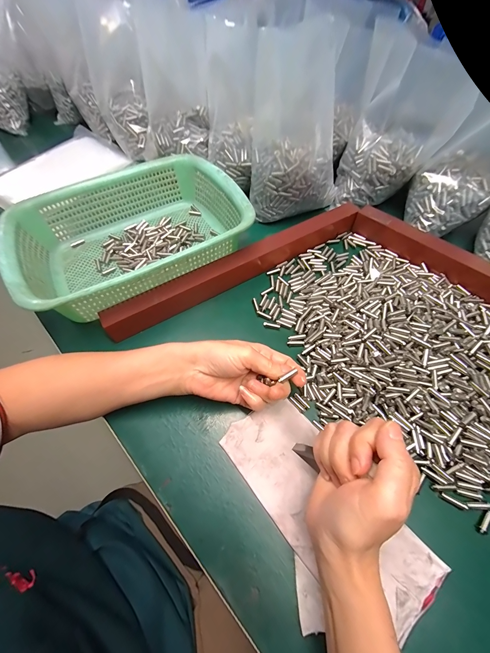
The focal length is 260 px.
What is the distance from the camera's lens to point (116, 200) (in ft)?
1.374

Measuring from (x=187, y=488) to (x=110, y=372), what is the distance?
133 mm

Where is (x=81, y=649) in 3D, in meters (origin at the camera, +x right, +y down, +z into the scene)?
(-0.111, 0.220, 0.180)

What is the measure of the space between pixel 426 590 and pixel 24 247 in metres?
0.544

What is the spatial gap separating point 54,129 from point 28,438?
0.738 m

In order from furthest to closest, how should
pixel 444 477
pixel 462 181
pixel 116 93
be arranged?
1. pixel 116 93
2. pixel 462 181
3. pixel 444 477

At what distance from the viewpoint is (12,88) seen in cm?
59.7

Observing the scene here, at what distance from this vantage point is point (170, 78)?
412 mm

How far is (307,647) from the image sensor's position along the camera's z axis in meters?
0.193

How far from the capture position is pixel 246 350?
25.5 centimetres

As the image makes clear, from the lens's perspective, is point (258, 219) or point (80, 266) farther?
point (258, 219)

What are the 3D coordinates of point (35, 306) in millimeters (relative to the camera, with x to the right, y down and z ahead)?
(-208, -20, 262)

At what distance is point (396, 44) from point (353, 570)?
539 mm

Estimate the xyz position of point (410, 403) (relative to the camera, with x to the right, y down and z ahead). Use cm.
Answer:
(16.8, 7.8, 26.7)

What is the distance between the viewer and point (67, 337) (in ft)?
1.195

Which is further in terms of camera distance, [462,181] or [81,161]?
[81,161]

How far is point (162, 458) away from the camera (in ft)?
0.867

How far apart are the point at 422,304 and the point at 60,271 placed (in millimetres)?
494

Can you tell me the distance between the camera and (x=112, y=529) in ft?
1.117

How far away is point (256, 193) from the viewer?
0.415 metres

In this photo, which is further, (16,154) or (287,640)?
(16,154)

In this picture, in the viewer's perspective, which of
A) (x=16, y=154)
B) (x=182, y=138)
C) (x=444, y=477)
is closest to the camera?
(x=444, y=477)
